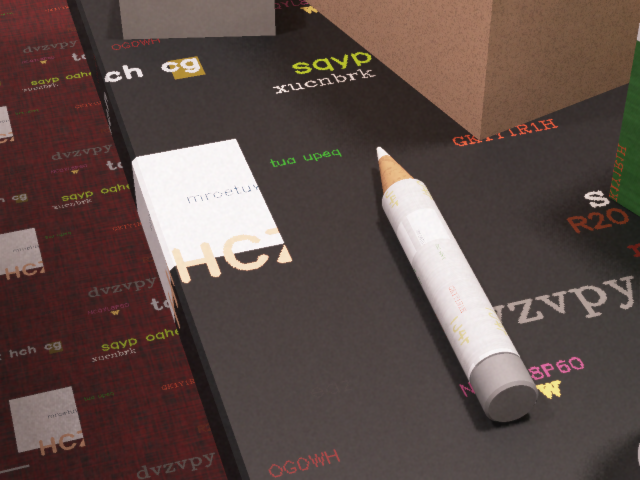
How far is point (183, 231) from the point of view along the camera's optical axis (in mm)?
476

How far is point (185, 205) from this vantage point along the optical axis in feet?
1.602

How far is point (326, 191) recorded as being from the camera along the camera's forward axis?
49.5 cm

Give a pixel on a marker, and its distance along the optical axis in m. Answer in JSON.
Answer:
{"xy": [456, 296], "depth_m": 0.422}

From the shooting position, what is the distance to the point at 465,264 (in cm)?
43.6

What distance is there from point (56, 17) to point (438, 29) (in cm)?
152.1

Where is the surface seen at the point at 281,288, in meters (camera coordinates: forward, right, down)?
(0.451, -0.014, 0.017)

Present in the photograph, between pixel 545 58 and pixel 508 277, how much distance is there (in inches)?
4.22

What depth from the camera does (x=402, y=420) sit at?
1.323 feet

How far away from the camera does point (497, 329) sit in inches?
16.15

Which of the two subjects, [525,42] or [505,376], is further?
[525,42]

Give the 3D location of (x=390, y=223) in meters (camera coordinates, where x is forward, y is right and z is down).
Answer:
(0.470, 0.026, -0.006)

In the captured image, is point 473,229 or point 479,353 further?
point 473,229

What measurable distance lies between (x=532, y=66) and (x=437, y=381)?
15.8 centimetres

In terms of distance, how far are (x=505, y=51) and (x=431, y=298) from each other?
0.120 m

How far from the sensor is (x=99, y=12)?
60.2 centimetres

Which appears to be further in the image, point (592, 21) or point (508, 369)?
point (592, 21)

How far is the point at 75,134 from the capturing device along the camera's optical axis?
1709mm
